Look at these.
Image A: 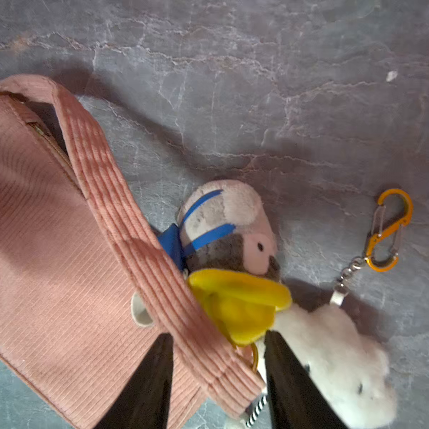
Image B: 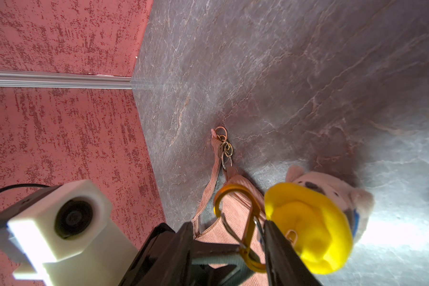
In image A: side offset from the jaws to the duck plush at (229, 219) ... right by 0.006 metres
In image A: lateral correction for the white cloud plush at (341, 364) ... right
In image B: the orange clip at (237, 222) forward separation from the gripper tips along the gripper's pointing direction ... 0.113 metres
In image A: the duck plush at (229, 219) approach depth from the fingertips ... 0.046 metres
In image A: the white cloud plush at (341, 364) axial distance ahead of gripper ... 0.030 metres
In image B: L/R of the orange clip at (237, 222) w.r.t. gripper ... right
